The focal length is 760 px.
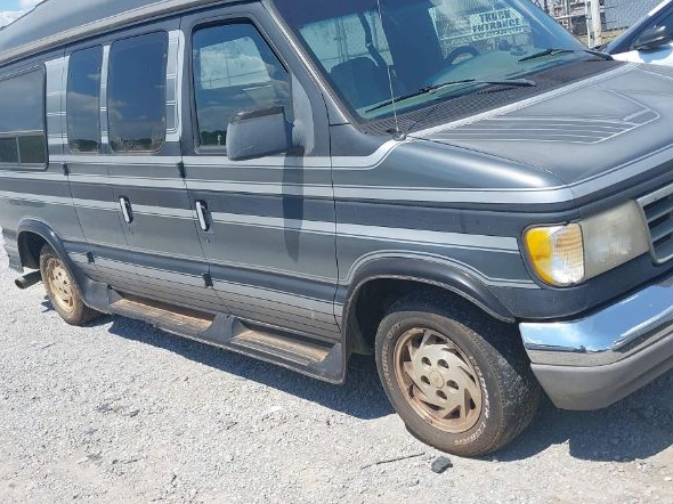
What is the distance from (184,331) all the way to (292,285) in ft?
3.89

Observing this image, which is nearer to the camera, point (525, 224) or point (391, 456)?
point (525, 224)

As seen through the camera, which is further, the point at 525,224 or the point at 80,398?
the point at 80,398

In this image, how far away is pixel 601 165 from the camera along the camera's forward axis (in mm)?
2840

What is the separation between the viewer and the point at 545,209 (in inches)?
108

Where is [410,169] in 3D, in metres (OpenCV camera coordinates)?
(0.31, -0.34, 3.13)

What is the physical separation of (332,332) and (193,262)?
118 cm

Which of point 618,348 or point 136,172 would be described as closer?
point 618,348

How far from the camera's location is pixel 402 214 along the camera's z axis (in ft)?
10.5

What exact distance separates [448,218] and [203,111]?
5.62ft

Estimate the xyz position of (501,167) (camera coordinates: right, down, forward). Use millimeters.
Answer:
(628, -325, 2874)

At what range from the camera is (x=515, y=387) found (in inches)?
125

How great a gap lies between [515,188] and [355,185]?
807mm

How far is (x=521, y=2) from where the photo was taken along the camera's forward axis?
455 centimetres

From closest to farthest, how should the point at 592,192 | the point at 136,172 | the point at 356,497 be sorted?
the point at 592,192
the point at 356,497
the point at 136,172

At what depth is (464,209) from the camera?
2.98 meters

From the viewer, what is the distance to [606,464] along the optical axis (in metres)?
3.27

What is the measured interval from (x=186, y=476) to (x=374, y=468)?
97cm

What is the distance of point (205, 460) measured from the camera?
3953 millimetres

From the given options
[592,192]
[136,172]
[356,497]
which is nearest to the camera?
[592,192]

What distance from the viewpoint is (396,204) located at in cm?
322

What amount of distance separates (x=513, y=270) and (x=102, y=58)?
10.6 feet

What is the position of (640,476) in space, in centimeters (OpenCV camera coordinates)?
(124, 91, 314)
